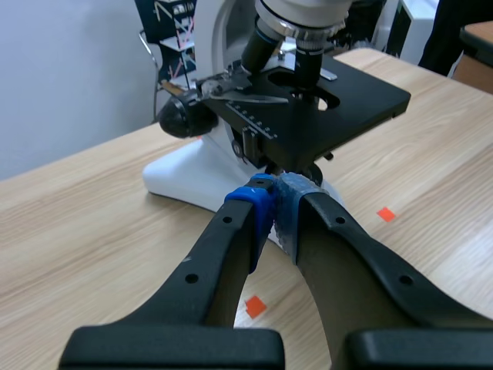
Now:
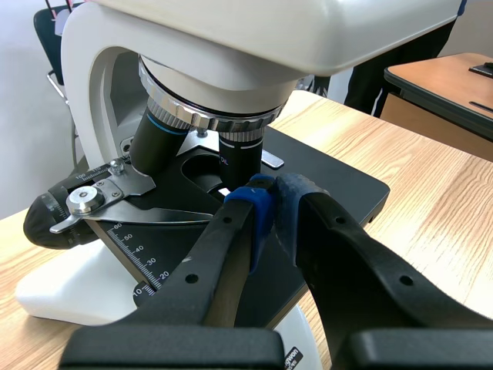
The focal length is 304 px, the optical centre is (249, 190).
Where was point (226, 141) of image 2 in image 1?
[301, 49]
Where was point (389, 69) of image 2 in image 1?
[466, 28]
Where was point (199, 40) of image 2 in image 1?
out of view
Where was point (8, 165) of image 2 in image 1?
[103, 111]
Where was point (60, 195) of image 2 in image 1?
[183, 99]
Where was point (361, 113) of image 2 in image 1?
[428, 71]
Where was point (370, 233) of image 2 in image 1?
[410, 167]
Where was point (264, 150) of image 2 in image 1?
[324, 71]
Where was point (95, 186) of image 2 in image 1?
[217, 80]
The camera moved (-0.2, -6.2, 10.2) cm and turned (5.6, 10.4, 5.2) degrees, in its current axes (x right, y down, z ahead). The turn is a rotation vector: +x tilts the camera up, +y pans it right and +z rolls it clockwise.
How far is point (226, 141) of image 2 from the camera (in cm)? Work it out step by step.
In image 1: (301, 49)
Lens distortion: small
With the camera's turn undone = (301, 49) rotated by (-5.6, -10.4, -5.2) degrees = (233, 83)
Parallax in y = 83 - 141 = -58 px
Pixels from centre = 83 - 190 = -107 px
Depth = (focal length * move down - pixels from centre * move ahead) / parallax = (304 * (-6.2) - (-107) * 10.2) / (-58) = (-1884.8 - (-1091.4)) / (-58) = -793.4 / (-58) = 13.7 cm
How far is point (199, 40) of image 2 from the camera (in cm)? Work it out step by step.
In image 1: out of view, so can't triangulate
Depth ≈ 9.0 cm
